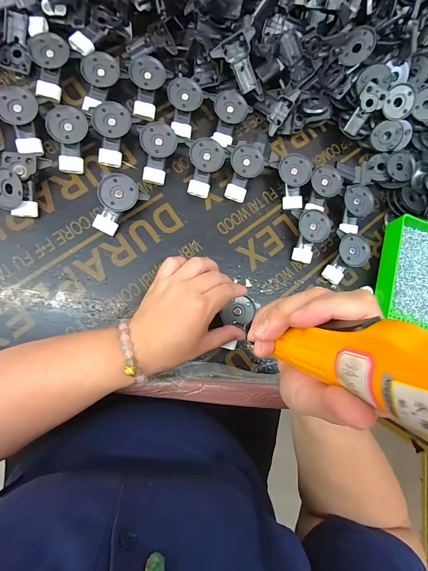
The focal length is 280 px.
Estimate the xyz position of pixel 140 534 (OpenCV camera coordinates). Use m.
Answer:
(-0.050, 0.171, 0.191)

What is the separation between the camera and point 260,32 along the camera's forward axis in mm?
357

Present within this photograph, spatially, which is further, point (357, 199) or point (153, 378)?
point (357, 199)

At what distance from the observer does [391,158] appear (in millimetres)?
400

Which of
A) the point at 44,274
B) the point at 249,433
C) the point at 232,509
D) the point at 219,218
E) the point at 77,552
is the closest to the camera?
the point at 77,552

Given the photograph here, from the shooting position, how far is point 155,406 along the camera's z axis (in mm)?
380

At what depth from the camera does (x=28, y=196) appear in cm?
30.9

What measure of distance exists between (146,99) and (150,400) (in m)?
0.396

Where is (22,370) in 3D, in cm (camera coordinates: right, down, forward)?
(-17.3, 7.7, 25.2)

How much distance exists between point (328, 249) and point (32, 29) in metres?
0.455

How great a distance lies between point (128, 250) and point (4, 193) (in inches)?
5.59

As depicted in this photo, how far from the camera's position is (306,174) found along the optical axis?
1.201ft

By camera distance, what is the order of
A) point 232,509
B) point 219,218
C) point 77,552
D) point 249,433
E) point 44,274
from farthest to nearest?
point 249,433 → point 219,218 → point 44,274 → point 232,509 → point 77,552

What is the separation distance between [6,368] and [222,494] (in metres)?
0.223

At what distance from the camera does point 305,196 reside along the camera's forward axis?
0.383 m

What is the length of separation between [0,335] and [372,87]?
542 millimetres

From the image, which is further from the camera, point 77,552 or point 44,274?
point 44,274

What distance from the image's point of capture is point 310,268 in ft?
1.247

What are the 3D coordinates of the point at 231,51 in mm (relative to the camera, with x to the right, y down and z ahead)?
(22, -293, 350)

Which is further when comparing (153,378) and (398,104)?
(398,104)

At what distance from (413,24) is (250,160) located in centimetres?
25.2

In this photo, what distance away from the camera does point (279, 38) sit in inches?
13.81

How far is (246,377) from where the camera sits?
0.345 metres
